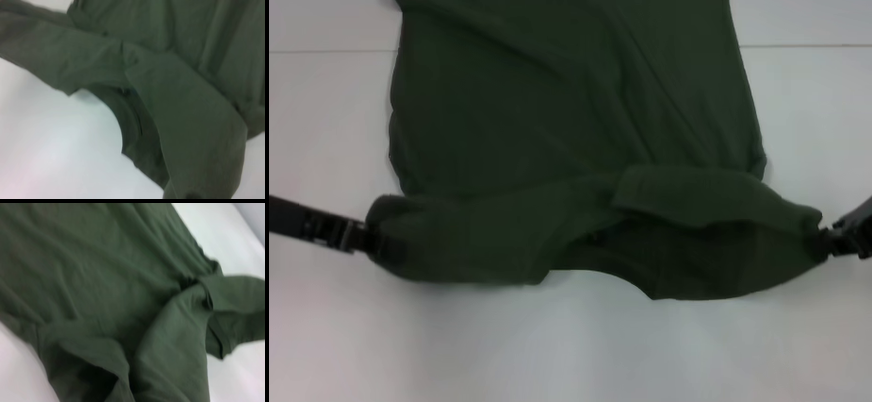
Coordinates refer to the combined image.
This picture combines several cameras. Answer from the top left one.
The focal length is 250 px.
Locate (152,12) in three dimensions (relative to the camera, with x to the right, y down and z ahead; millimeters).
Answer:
(27, -140, 401)

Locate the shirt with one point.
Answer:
(178, 91)

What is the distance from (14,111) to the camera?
0.41 meters

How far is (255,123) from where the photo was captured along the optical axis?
28.6 centimetres

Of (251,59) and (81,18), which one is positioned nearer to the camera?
(251,59)

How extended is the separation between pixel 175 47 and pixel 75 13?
0.20 meters

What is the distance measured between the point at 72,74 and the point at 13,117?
12.7 cm

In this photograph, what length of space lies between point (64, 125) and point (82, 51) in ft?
0.36

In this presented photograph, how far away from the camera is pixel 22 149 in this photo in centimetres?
37.1

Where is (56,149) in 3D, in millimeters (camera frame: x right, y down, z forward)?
(-109, 69, 353)

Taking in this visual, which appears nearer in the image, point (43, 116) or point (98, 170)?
point (98, 170)

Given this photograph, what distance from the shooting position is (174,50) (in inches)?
14.17

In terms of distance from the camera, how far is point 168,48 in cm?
36.4

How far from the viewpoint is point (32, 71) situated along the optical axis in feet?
1.26

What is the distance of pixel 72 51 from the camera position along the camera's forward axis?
1.217ft

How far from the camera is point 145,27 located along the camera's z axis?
393mm

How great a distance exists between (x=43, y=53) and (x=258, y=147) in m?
0.32

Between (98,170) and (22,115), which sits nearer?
(98,170)
